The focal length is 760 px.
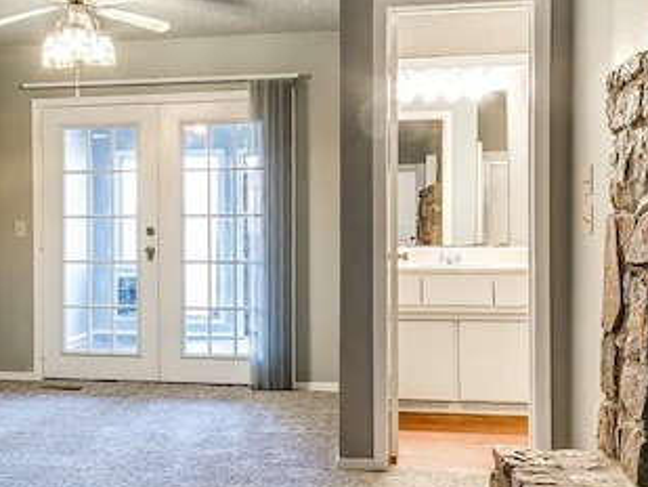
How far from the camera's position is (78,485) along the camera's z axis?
2988 millimetres

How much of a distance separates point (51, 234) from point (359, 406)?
2.87 meters

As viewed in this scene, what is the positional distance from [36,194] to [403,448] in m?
3.10

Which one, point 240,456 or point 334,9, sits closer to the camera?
point 240,456

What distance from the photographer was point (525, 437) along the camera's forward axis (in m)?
4.19

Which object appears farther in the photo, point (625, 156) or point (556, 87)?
point (556, 87)

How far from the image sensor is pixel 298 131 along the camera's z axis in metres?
5.14

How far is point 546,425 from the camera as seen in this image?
341 centimetres

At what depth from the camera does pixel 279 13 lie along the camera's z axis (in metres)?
4.71

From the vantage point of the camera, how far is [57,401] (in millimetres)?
4516

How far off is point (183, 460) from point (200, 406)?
44.6 inches

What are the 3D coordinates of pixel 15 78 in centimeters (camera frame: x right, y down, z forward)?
(-222, -119, 519)

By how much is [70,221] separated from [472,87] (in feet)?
9.35

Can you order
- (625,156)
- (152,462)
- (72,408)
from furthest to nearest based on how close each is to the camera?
(72,408) > (152,462) > (625,156)

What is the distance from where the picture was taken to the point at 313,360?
5.19 meters

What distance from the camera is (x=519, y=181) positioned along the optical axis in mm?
4861

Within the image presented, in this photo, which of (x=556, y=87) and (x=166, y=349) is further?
(x=166, y=349)

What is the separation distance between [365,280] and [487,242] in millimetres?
1758

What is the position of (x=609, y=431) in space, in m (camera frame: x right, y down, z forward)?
(0.82, 0.55, 2.44)

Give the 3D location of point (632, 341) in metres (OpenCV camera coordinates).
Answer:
(0.84, 0.27, 2.30)

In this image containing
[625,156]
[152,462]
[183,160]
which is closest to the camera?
[625,156]

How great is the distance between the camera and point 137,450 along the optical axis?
354 cm

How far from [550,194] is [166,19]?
2.63m
